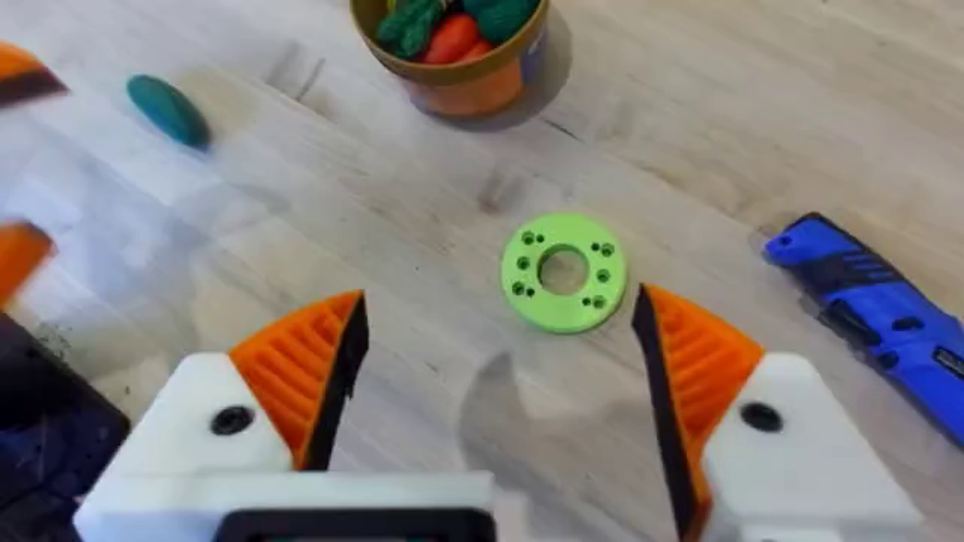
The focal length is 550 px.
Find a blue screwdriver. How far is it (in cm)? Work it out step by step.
Position in the image: (883, 319)
Edges: (860, 351), (917, 290)
Size in the image = √((917 - 860)² + (351 - 290)²) = 83 px
Actual size ≈ 5.0 cm
Depth = focal length · actual size / size in the image = 550 · 5.0 / 83 = 33.1 cm
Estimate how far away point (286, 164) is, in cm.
46.8
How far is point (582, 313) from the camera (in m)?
0.386
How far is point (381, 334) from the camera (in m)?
0.424
